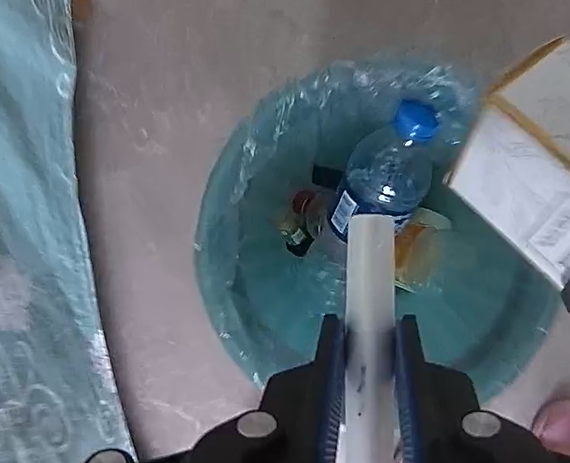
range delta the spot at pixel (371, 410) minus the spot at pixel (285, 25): -15.9 inches
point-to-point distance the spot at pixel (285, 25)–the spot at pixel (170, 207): 9.5 inches
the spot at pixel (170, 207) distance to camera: 20.3 inches
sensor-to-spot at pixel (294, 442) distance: 3.0 inches
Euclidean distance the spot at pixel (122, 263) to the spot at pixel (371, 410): 17.7 inches
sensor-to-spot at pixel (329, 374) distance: 3.7 inches
